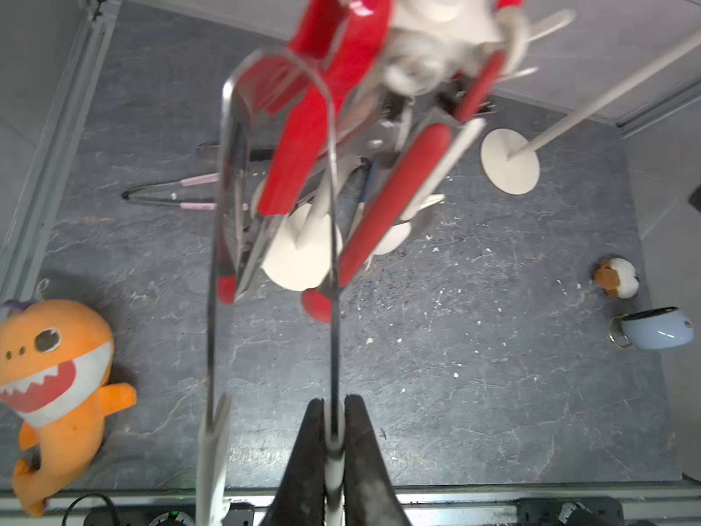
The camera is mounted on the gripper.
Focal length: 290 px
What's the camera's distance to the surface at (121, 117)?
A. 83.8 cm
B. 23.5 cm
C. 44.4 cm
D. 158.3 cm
C.
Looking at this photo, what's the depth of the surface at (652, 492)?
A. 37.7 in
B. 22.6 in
B.
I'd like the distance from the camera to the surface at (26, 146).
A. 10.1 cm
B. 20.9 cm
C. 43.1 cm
C.
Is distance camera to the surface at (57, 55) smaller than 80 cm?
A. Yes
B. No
A.
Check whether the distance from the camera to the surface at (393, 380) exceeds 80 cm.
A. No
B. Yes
A.
